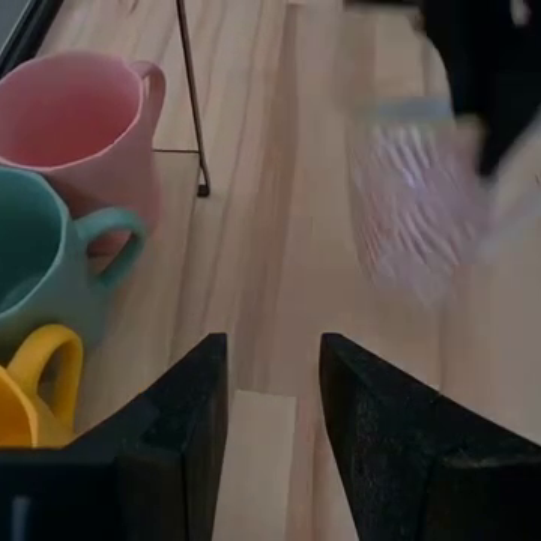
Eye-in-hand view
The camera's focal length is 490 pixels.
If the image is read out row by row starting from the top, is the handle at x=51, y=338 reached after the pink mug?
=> yes
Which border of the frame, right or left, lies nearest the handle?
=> left
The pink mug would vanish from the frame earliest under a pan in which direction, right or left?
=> right
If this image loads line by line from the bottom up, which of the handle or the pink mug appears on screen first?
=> the handle
